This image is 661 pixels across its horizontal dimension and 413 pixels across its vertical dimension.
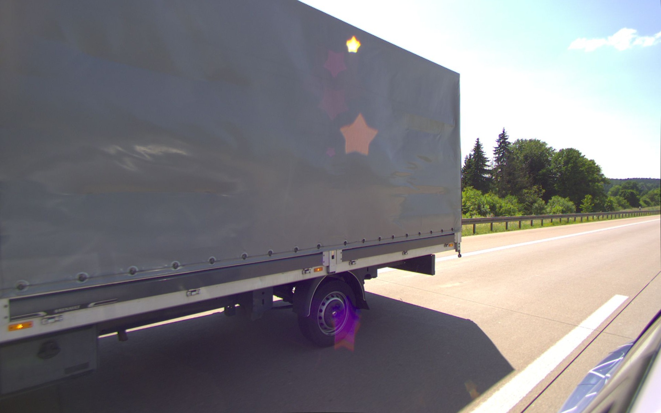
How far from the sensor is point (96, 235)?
217 centimetres

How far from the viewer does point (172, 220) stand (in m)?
2.28

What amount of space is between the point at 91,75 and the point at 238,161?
1021 mm

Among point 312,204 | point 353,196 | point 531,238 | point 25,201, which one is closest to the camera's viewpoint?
point 25,201

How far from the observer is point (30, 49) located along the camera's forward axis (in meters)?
1.95

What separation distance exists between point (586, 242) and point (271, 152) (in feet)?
48.9

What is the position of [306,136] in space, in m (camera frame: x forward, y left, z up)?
(2.99, 0.17, 0.55)

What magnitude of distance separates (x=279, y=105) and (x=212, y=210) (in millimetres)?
1001

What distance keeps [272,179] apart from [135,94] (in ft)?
3.64

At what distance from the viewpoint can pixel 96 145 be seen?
2236 millimetres

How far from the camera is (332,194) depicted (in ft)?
10.6

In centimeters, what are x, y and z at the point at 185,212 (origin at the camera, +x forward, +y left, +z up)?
(232, 95, -6)

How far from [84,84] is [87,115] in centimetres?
19

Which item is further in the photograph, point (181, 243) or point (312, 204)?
point (312, 204)

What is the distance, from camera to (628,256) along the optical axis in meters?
9.74

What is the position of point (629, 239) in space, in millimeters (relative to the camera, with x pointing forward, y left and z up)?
(14297, -12692, -1491)

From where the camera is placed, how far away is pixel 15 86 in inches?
79.6

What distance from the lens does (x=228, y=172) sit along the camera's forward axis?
8.29 ft

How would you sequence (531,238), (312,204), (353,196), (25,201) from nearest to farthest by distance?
(25,201)
(312,204)
(353,196)
(531,238)

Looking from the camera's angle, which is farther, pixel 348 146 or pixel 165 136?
pixel 348 146

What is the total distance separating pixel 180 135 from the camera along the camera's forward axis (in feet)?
7.48

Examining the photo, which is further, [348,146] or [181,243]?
[348,146]

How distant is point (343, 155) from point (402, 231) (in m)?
1.27
